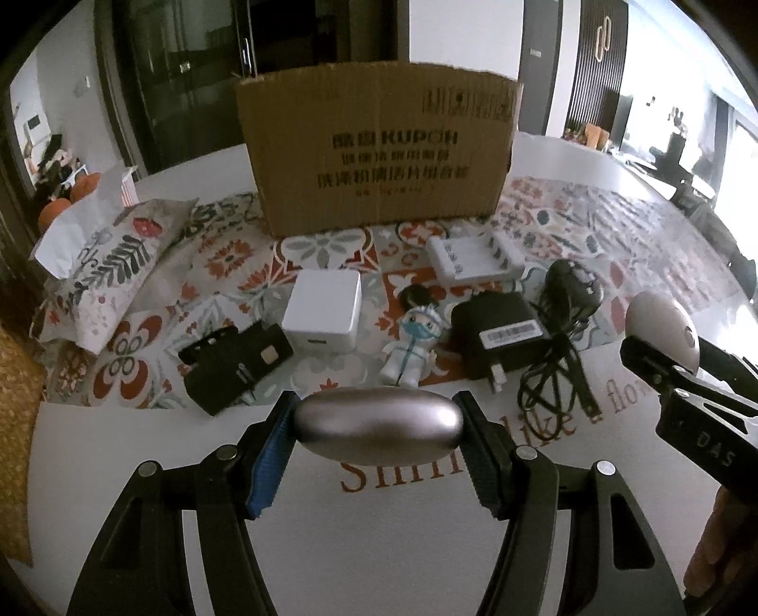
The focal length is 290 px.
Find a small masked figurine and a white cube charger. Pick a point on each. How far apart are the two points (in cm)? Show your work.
Small masked figurine: pixel (412, 341), depth ≈ 16.2 cm
White cube charger: pixel (322, 308), depth ≈ 17.5 cm
Difference in the image plane ≈ 5.6 cm
Depth difference = 17.5 − 16.2 = 1.3 cm
Straight-line distance = √(difference in the image plane² + depth difference²) = √(5.6² + 1.3²) = 5.7 cm
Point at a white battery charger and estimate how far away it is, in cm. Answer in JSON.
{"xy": [474, 258], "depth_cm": 22.1}
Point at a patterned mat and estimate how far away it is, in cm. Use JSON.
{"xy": [332, 247], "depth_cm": 24.6}
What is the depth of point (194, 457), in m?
0.138
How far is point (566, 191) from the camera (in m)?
0.339
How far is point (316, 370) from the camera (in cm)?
17.5
